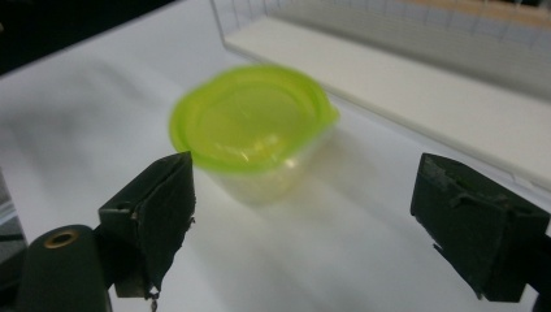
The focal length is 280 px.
Tell me the distance from the viewpoint to the tub.
=> 18.3cm
Estimate the camera's range to pixel 170,286.
=> 17.9cm
I'd like to know which is nearer the camera: pixel 358,76 or pixel 174,293.
=> pixel 174,293
